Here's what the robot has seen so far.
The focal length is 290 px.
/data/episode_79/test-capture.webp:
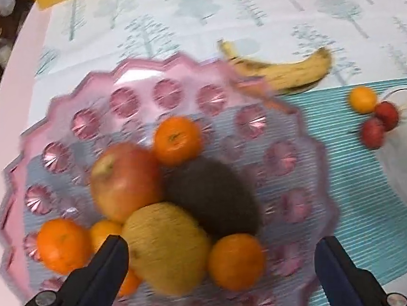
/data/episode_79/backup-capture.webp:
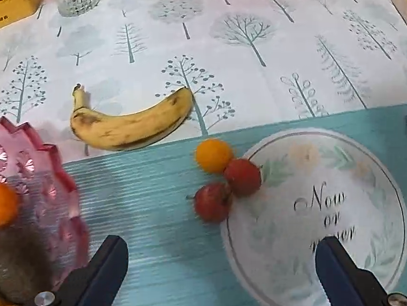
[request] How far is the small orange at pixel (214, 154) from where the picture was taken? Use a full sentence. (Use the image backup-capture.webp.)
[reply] The small orange at pixel (214, 154) sits 26.6 cm from the camera.
